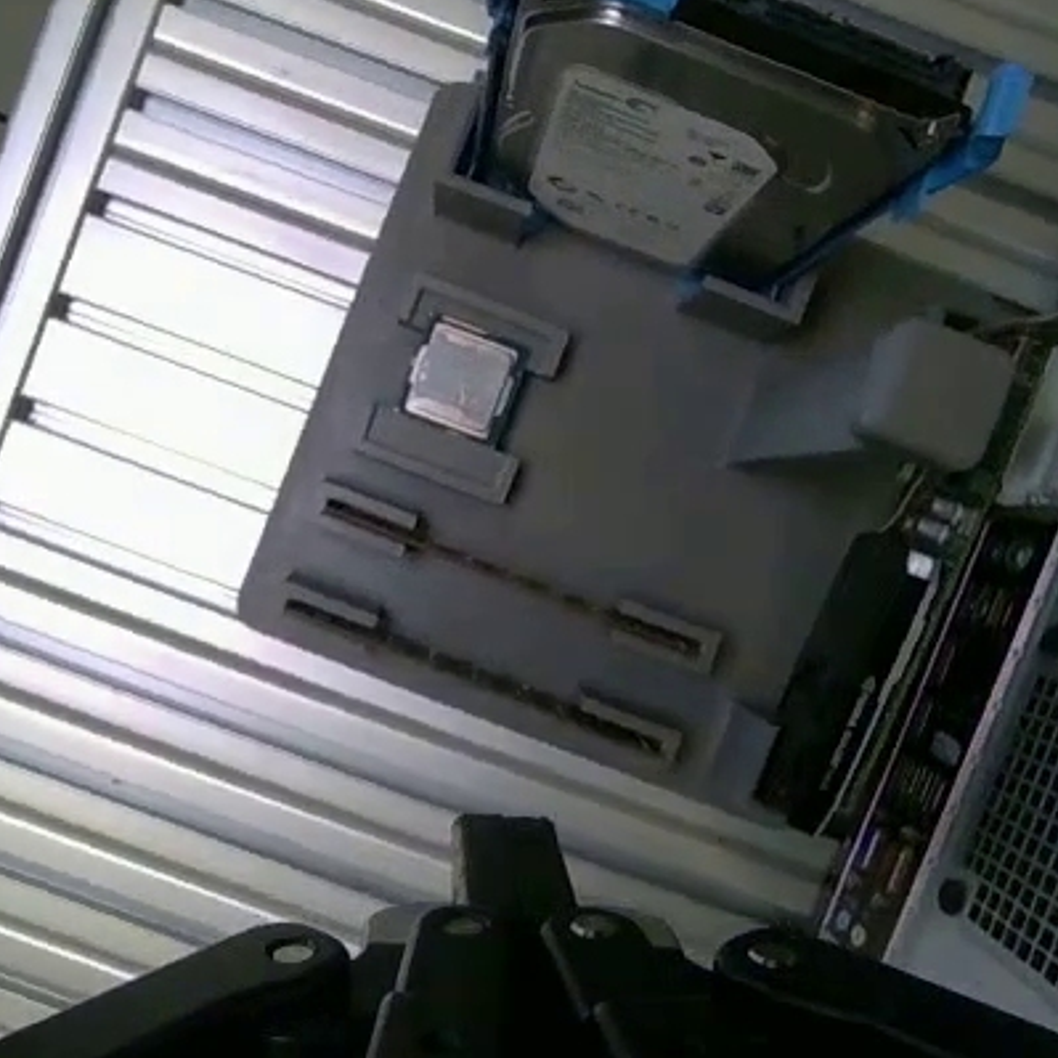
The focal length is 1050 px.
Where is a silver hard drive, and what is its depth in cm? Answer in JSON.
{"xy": [711, 147], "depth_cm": 26.1}
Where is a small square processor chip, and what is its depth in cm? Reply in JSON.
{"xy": [462, 377], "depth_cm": 35.5}
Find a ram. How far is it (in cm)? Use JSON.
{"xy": [900, 661], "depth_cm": 29.8}
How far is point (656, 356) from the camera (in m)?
0.367
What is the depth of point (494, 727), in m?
0.378
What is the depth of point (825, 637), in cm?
33.3
